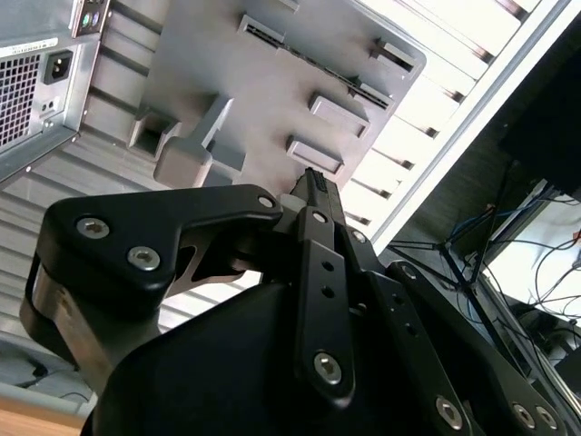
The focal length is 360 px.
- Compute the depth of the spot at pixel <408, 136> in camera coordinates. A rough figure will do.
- 36 centimeters
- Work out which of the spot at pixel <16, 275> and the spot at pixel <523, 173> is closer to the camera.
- The spot at pixel <16, 275>
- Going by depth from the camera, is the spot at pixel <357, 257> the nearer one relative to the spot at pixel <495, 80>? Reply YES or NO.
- YES
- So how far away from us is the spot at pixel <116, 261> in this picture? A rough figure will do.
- 7 centimeters
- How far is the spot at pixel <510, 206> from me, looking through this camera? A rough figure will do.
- 115 centimeters
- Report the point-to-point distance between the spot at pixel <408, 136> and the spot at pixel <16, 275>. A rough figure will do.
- 50 centimeters
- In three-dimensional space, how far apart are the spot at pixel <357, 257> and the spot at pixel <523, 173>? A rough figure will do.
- 128 centimeters
